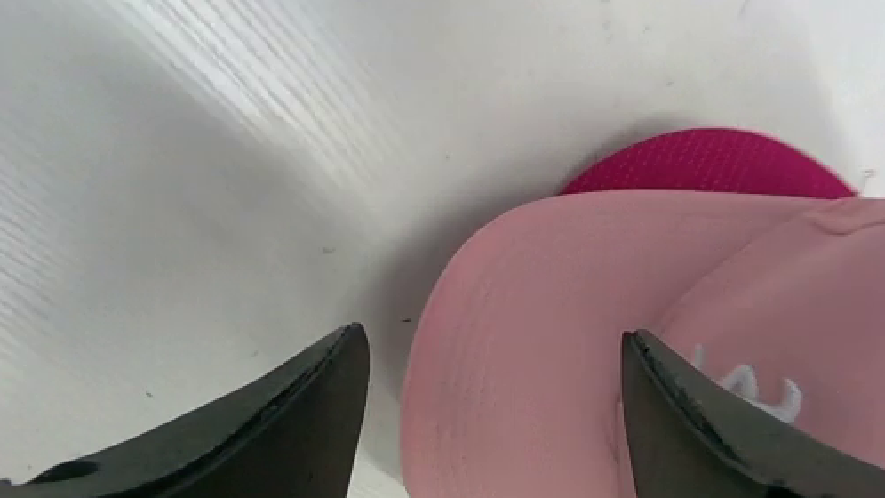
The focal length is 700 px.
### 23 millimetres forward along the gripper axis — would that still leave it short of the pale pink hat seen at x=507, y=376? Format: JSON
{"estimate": true}

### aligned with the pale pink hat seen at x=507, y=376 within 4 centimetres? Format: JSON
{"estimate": false}

